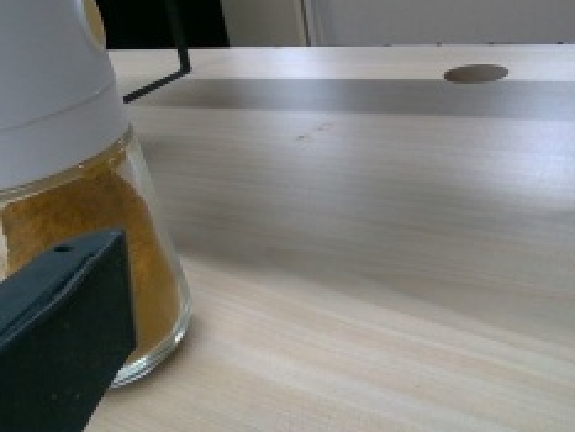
Input: Of the two, pixel (124, 87) and pixel (420, 381), which one is farther back?
Output: pixel (124, 87)
Input: Would you say pixel (35, 233) sits under 30 cm away from the camera? (Y/N)
Output: Y
Input: What distance separates pixel (297, 25) from the camera (cm)? Leave out the unit.
Output: 171.6
Input: Which has more distance from the camera: pixel (282, 1) or pixel (48, 309)?
Output: pixel (282, 1)
Input: Depth of pixel (228, 324) from the viewer (cm)? Leave out the unit.
Output: 21.7
